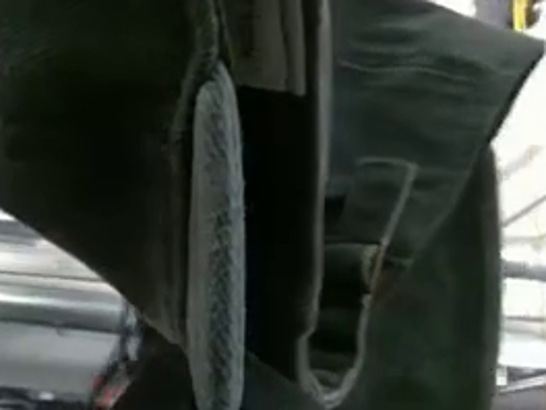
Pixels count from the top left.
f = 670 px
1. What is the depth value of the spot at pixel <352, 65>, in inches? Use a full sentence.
The range from the camera to the spot at pixel <352, 65> is 7.7 in.
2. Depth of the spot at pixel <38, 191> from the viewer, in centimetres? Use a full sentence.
From the viewpoint of this photo, the spot at pixel <38, 191> is 10.7 cm away.
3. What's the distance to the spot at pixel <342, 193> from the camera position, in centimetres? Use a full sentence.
The spot at pixel <342, 193> is at a depth of 17.8 cm.
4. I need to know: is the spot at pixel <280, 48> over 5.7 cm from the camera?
yes
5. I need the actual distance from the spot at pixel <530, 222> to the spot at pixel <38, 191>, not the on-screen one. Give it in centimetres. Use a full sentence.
The vector from the spot at pixel <530, 222> to the spot at pixel <38, 191> has a length of 450.1 cm.
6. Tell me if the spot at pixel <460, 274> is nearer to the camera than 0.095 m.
no
